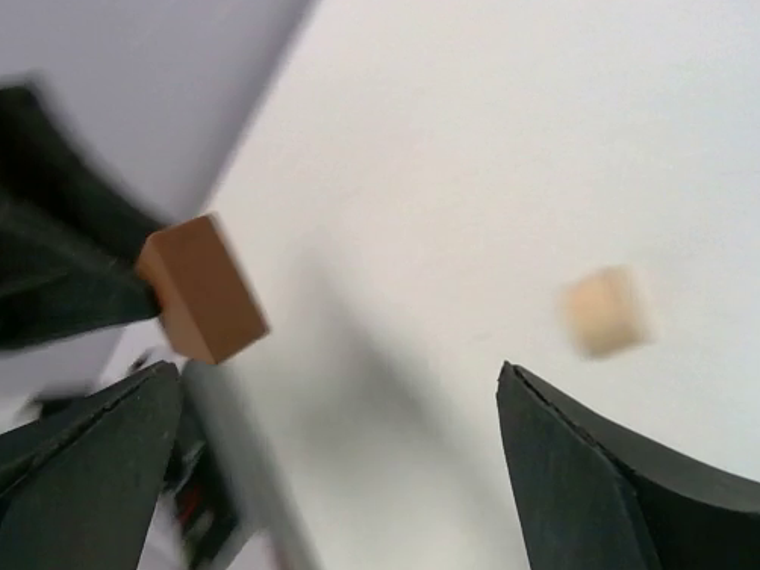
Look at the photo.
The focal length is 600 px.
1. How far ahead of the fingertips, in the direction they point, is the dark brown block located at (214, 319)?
Approx. 5.3 centimetres.
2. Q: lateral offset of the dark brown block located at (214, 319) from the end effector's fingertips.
Left 4.8 centimetres.
